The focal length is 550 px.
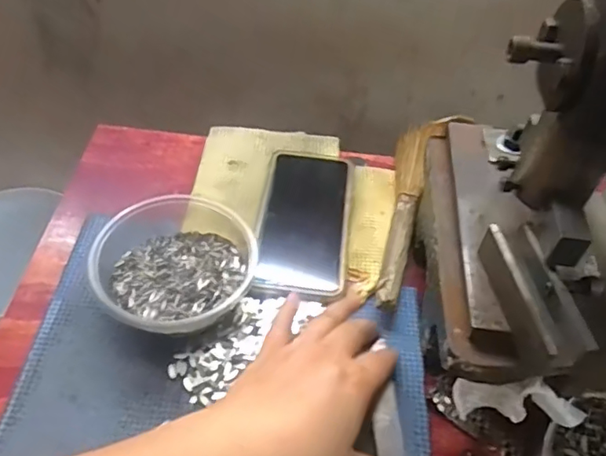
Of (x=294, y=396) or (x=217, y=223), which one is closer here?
(x=294, y=396)

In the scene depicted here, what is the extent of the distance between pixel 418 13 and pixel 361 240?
30.9 cm

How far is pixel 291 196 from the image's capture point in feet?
1.60

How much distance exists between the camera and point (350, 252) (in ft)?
1.52

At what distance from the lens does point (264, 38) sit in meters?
0.68

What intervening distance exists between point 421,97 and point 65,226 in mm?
447

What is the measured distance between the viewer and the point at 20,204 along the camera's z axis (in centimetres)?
104.1

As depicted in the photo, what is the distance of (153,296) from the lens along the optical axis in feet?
1.30

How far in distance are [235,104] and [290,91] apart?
76 millimetres

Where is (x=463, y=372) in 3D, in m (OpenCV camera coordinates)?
(0.096, 0.086, 0.332)

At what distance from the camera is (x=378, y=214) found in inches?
19.39

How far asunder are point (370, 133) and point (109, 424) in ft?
1.62

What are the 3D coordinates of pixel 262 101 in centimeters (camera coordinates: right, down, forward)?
(-5.2, -16.3, 71.8)

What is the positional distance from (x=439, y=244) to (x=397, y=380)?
99mm

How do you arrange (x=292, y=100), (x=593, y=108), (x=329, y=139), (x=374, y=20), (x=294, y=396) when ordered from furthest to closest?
(x=292, y=100)
(x=374, y=20)
(x=329, y=139)
(x=294, y=396)
(x=593, y=108)

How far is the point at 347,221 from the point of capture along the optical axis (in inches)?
18.64

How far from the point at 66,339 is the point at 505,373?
0.974ft

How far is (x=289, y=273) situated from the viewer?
43.5 cm

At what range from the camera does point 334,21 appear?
64.7 cm

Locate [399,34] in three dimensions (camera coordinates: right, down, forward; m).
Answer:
(0.113, -0.224, 0.644)

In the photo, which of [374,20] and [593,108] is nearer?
[593,108]

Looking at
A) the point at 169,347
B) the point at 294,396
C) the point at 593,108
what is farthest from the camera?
the point at 169,347
